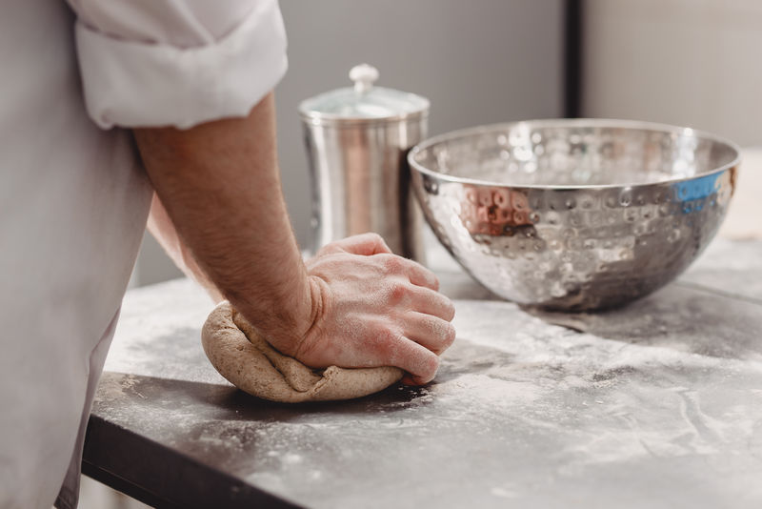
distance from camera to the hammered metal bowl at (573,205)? 1060mm.
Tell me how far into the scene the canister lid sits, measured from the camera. 1221mm.
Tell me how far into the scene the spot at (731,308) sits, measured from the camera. 1147mm.
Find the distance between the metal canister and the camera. 1214mm.
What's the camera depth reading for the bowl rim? 1294mm.
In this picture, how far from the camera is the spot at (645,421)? 936mm.
